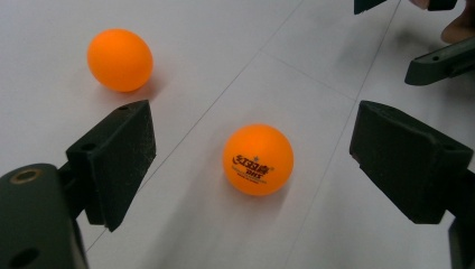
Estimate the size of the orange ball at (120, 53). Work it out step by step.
Actual size ≈ 3.8 cm
Endpoints: (120, 29), (120, 91)
Size in the image = 91 - 29 = 62 px
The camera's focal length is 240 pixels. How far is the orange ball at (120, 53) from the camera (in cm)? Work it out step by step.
Depth = focal length * actual size / size in the image = 240 * 3.8 / 62 = 14.7 cm
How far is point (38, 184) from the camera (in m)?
0.059
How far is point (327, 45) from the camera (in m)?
0.233
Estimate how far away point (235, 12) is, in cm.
24.0
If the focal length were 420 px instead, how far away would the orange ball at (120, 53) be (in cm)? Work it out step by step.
Depth = focal length * actual size / size in the image = 420 * 3.8 / 62 = 25.7 cm
